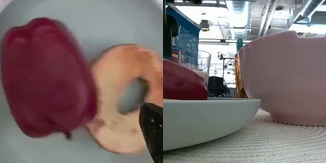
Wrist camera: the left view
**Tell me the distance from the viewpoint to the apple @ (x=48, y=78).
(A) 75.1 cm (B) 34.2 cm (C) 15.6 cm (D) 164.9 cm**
C

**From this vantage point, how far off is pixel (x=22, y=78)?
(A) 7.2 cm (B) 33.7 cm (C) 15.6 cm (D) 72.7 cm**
C

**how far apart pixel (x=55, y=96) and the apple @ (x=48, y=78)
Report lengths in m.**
0.013 m

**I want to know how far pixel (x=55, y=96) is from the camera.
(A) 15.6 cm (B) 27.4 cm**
A

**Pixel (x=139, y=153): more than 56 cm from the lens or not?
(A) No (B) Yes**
A

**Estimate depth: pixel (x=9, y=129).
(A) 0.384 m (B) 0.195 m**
B

